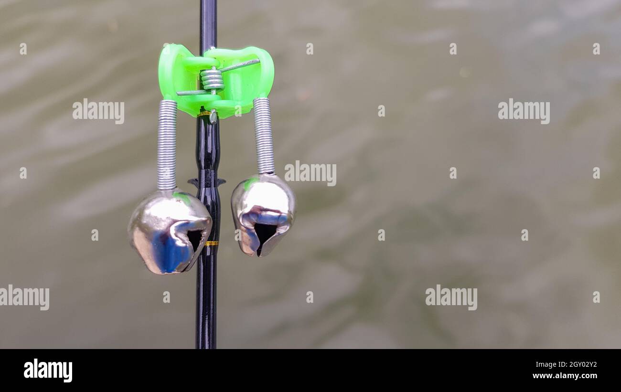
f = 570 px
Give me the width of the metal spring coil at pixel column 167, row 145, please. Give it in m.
~0.004m.
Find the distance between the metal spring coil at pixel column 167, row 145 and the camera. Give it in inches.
~5.3in.
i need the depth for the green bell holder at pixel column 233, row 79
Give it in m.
~0.145m.
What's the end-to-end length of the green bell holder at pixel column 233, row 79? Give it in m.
~0.029m.
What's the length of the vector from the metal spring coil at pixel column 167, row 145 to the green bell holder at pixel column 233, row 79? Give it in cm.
~2.5cm.
